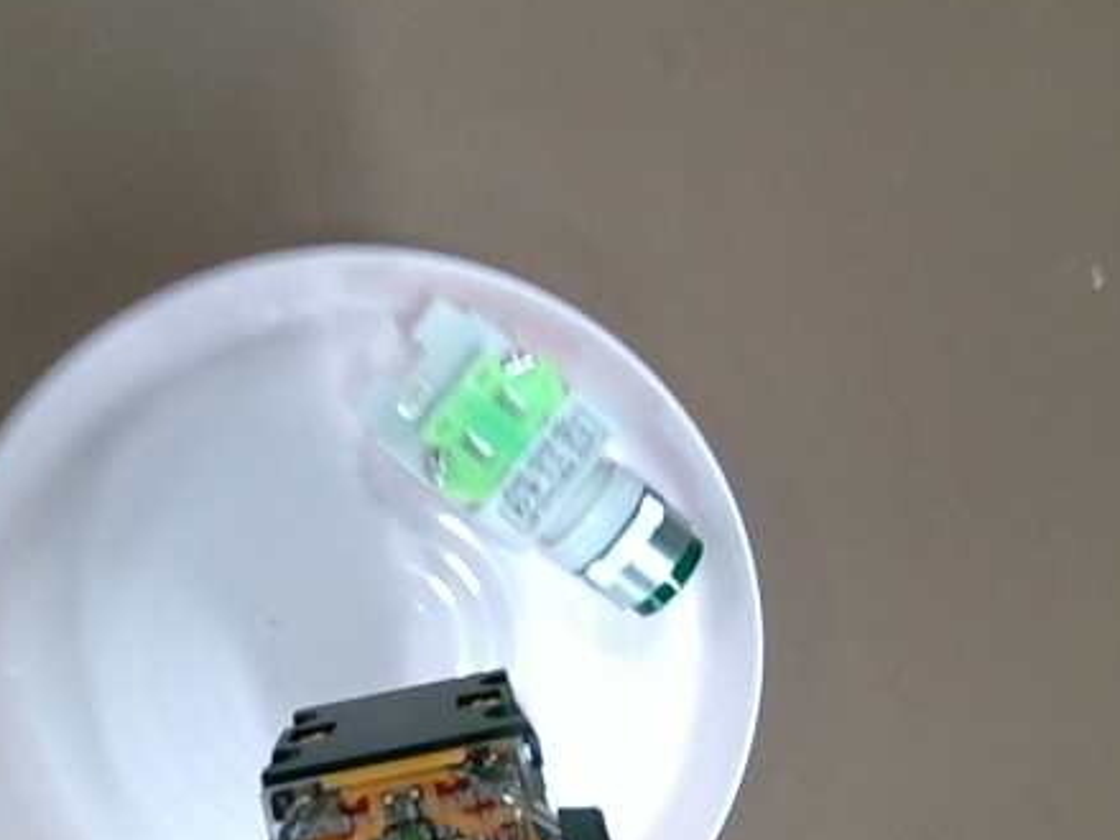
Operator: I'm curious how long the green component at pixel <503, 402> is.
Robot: 3.4 cm.
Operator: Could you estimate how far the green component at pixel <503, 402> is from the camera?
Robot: 21.1 cm.
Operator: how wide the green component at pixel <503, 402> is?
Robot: 2.1 cm.
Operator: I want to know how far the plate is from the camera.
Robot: 22.9 cm.
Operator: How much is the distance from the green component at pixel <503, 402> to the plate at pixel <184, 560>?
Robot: 8.4 cm.
